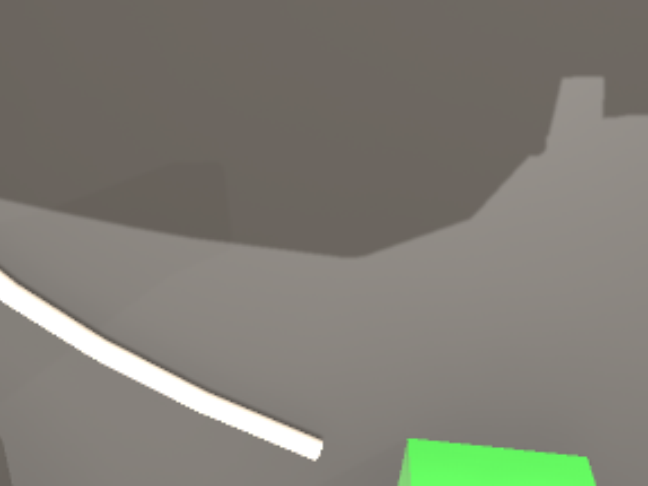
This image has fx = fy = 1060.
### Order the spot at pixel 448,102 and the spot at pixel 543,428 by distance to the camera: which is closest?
The spot at pixel 448,102.

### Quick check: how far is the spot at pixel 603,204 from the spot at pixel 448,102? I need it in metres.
0.037 m.

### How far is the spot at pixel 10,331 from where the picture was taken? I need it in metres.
0.213 m.

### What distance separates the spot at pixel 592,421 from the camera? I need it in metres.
0.220 m.

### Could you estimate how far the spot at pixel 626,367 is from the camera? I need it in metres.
0.214 m.

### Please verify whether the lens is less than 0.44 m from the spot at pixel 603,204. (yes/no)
Yes.

